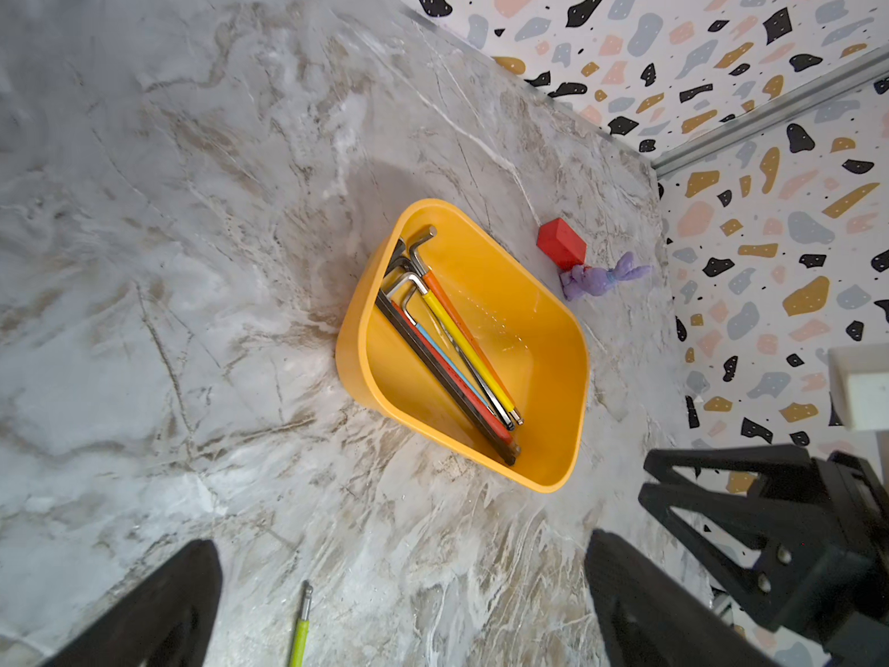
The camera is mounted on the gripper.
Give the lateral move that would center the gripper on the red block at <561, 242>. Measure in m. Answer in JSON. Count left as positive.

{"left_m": -0.182}

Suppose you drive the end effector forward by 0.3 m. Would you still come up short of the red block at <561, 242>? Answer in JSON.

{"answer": true}

